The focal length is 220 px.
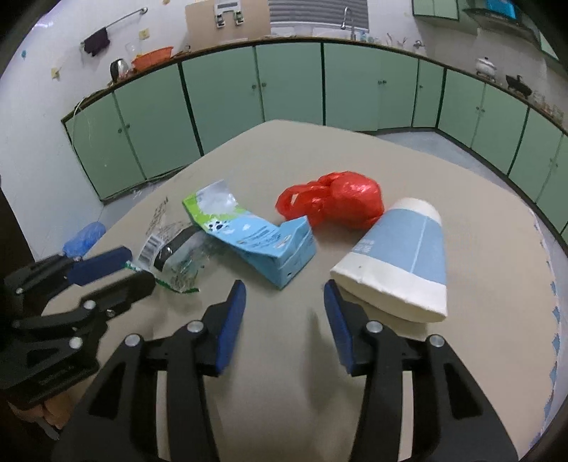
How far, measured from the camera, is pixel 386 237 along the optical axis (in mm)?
133

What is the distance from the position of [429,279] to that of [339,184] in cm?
10.0

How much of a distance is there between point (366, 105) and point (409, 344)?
173.0cm

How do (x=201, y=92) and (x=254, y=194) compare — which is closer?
(x=254, y=194)

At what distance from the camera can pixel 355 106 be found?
4.416ft

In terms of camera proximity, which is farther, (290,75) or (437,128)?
(437,128)

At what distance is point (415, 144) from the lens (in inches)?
56.85

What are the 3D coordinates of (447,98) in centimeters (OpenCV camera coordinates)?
(156.3, -129.4, 134.9)

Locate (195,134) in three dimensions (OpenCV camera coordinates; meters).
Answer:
(-0.563, -0.618, 1.183)

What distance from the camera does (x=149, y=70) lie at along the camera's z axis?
78.3cm

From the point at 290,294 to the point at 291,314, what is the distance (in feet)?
0.05

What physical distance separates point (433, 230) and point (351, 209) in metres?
0.07

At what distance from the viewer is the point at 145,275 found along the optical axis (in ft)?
0.37

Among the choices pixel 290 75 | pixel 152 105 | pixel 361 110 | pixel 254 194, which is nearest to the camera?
pixel 254 194

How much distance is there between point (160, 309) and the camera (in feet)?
0.49

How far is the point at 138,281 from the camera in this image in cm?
11.0

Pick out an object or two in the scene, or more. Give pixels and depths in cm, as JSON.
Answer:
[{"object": "cup", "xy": [401, 263], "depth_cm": 12.0}, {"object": "wrapper", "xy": [170, 252], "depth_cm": 14.2}, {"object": "carton", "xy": [262, 245], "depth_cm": 14.9}]

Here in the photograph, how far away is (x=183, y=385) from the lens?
0.05 meters
